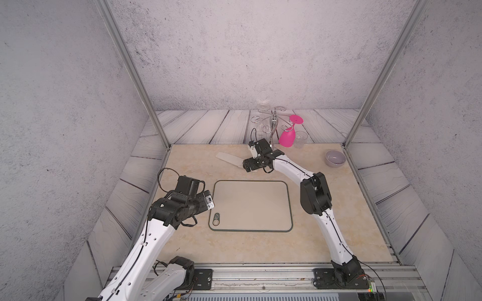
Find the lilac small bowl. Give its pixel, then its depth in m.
(334, 158), 1.115 m
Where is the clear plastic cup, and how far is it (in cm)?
(301, 136), 122.1 cm
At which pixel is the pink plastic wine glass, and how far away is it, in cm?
(287, 138), 105.0 cm
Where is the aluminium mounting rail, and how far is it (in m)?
(285, 277), 0.756 m
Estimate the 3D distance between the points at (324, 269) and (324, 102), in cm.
81.7
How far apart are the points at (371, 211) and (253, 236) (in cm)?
61.4
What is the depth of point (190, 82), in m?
0.959
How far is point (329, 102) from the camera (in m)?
1.044
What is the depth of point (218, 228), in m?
0.878
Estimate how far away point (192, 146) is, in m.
1.253
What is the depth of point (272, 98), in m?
1.030
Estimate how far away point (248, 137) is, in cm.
123.9
